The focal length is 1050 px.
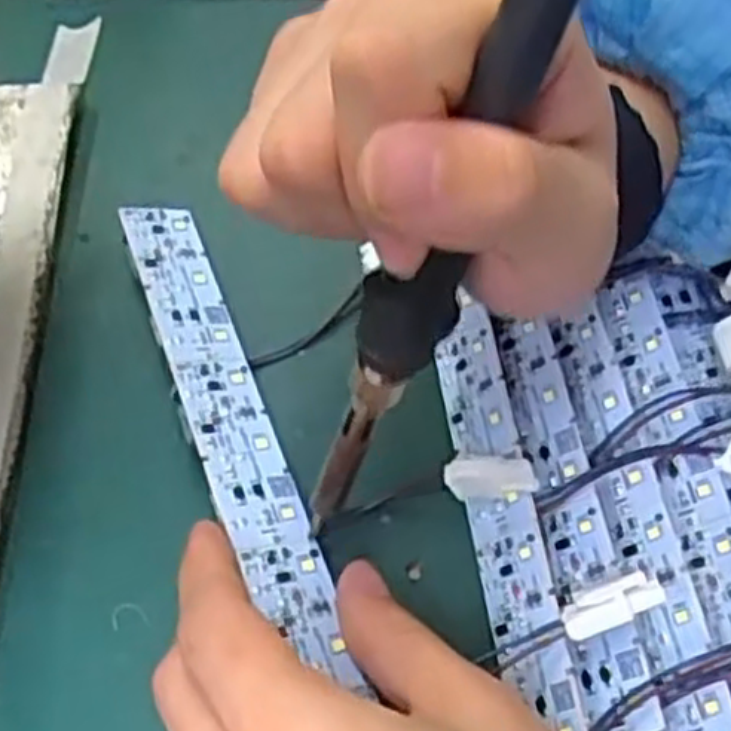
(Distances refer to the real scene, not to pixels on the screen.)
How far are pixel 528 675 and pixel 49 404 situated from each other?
16.3 cm

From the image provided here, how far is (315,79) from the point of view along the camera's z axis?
0.214 meters

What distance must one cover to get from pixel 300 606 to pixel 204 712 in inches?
1.98

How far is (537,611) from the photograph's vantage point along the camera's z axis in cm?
27.7

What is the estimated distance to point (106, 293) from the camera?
0.343m

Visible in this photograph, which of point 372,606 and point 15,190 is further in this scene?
point 15,190

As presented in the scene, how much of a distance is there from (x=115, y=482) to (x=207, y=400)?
0.037 meters

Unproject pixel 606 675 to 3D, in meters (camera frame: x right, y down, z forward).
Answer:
(0.064, 0.082, 0.274)

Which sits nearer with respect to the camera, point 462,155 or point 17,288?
point 462,155

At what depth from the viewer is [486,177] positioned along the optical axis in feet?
0.636

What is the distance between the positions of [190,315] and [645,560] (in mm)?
154

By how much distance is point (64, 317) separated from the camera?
340mm

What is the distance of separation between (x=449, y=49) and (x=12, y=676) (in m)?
0.205

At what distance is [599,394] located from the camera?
1.011 ft

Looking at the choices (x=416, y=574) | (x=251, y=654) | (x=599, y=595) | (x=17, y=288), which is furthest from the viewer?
(x=17, y=288)

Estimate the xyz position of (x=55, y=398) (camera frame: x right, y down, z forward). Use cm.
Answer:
(-9.4, 1.0, 32.4)

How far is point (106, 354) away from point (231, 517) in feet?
0.254

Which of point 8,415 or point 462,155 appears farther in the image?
point 8,415

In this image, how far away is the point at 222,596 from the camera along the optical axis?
24.5cm

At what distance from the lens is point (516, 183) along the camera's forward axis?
0.194 metres

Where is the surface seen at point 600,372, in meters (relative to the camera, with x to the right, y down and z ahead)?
(0.070, 0.002, 0.309)

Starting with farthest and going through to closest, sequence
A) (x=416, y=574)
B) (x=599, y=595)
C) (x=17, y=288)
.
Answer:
(x=17, y=288), (x=416, y=574), (x=599, y=595)

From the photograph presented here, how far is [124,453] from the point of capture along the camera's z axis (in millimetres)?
315
